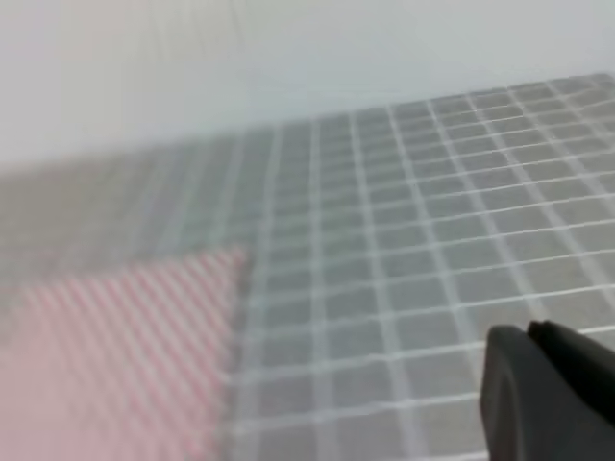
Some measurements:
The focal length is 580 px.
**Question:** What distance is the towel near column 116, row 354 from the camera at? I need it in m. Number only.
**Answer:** 0.435

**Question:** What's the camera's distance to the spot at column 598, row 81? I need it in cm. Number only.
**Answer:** 58.6

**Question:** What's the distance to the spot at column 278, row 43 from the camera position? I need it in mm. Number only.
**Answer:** 670

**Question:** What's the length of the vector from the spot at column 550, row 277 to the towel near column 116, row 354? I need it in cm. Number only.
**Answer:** 30.6

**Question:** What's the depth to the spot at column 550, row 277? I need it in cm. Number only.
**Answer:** 37.3

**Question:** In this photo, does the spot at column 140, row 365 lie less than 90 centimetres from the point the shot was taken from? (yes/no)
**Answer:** Yes.

